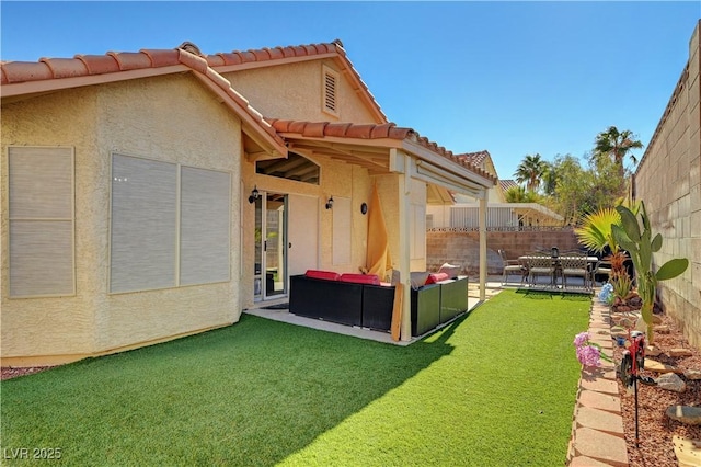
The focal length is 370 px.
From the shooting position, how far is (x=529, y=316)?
10.1 metres

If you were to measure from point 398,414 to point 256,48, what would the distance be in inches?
435

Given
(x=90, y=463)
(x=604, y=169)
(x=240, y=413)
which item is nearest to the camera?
(x=90, y=463)

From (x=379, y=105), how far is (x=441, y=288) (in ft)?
35.9

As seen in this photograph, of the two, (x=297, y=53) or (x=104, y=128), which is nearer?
(x=104, y=128)

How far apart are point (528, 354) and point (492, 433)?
10.9ft

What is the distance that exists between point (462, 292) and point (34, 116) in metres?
10.2

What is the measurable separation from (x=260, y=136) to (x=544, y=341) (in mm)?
8021

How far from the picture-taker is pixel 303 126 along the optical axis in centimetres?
880

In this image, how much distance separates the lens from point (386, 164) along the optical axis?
11.2 meters

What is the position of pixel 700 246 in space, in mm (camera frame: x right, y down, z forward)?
(5599, 202, 5844)

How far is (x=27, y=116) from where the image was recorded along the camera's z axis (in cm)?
622

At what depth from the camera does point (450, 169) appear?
32.5ft

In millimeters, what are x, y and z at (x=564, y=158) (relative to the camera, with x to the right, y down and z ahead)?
(21966, -7697, 37469)

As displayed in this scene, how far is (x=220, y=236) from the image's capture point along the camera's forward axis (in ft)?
28.2

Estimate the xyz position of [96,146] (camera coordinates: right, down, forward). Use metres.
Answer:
(-4.50, -1.54, 6.48)

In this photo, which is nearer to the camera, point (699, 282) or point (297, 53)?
point (699, 282)

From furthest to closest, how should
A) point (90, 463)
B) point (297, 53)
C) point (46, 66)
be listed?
point (297, 53), point (46, 66), point (90, 463)

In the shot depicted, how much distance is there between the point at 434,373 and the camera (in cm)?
598

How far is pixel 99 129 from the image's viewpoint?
6492 mm

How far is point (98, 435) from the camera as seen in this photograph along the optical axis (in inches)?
158

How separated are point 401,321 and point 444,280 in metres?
2.33

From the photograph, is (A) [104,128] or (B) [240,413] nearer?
(B) [240,413]
